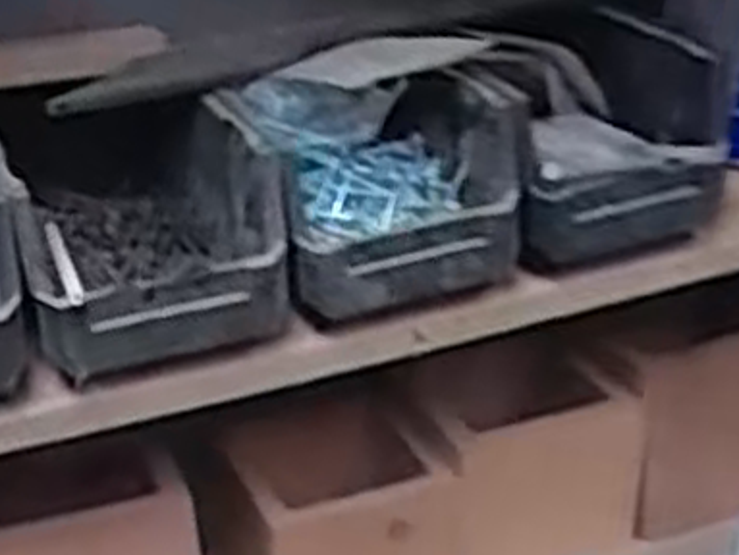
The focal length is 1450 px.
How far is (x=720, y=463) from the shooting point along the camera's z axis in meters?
0.98

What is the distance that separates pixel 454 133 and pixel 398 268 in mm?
107

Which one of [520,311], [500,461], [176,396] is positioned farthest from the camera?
[500,461]

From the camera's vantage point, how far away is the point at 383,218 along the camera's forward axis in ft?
2.67

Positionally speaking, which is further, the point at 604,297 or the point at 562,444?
the point at 562,444

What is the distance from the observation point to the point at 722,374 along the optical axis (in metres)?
0.98

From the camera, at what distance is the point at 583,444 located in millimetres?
943

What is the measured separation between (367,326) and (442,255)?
2.13 inches

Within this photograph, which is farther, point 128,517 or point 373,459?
point 373,459

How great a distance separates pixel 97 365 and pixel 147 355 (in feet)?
0.08

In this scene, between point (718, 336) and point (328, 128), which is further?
point (718, 336)

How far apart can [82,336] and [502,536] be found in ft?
1.11

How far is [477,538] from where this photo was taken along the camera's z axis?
35.59 inches

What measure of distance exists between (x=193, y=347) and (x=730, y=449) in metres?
0.43

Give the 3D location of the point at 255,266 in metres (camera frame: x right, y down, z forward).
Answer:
(-0.058, -0.005, 0.734)

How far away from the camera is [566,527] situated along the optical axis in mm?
940

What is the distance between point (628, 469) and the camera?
3.134ft

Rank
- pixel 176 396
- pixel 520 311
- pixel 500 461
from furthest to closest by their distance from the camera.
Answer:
pixel 500 461, pixel 520 311, pixel 176 396

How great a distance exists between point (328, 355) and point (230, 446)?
249mm

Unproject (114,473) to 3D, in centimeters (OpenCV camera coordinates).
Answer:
(-15.0, 11.5, 84.7)

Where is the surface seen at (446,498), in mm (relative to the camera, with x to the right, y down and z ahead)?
(47, 136, 886)

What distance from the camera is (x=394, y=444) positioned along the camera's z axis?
0.96 m

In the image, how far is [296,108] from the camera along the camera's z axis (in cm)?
81.0
